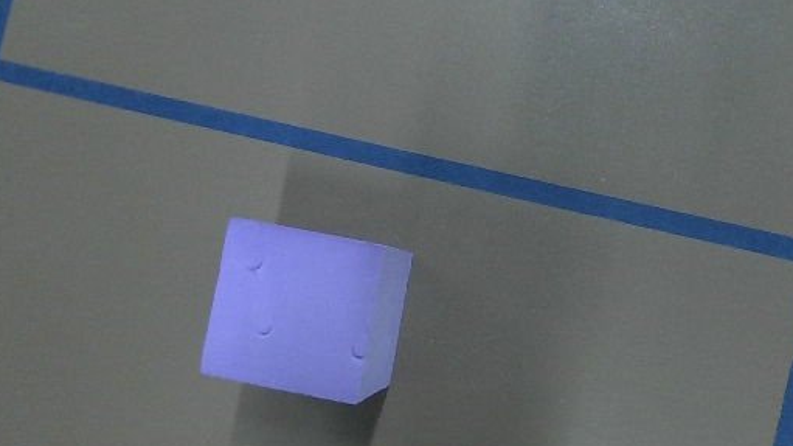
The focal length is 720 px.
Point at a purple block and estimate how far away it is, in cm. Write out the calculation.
Position in the image: (308, 303)
Edges: (291, 391), (322, 233)
Size in pixels = √((322 - 291)² + (391 - 233)²) = 161 px
True size ≈ 5.9 cm
Depth = focal length × true size / size in pixels = 720 × 5.9 / 161 = 26.4 cm
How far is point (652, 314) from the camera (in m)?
0.316
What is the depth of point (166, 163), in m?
0.335
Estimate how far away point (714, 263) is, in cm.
31.5
